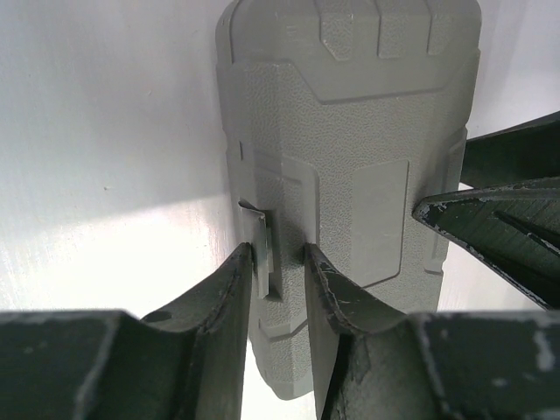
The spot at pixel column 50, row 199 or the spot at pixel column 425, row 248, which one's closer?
the spot at pixel column 50, row 199
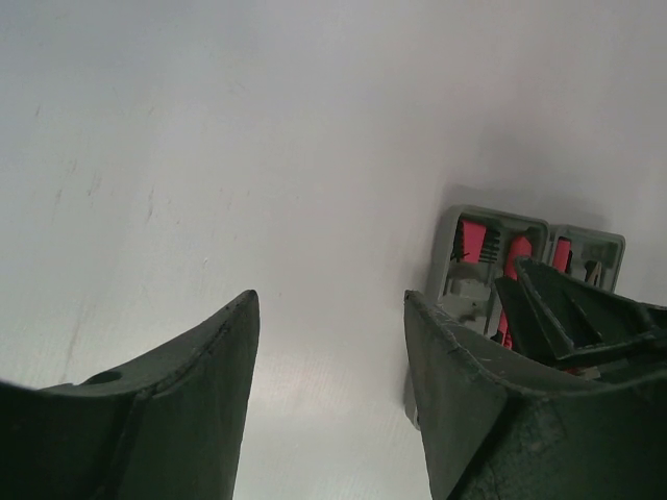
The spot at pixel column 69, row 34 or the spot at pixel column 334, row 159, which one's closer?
the spot at pixel column 69, row 34
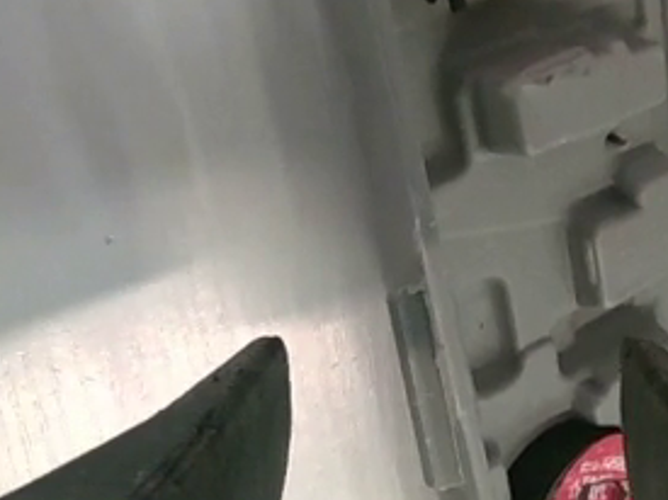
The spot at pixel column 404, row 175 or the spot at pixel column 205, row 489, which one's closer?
the spot at pixel column 205, row 489
